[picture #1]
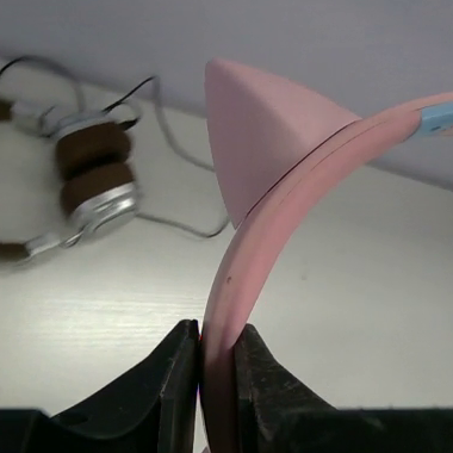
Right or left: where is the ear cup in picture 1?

left

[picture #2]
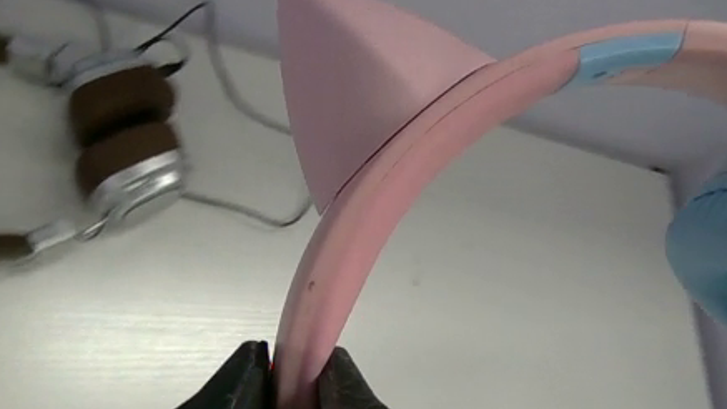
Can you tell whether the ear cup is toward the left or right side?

left

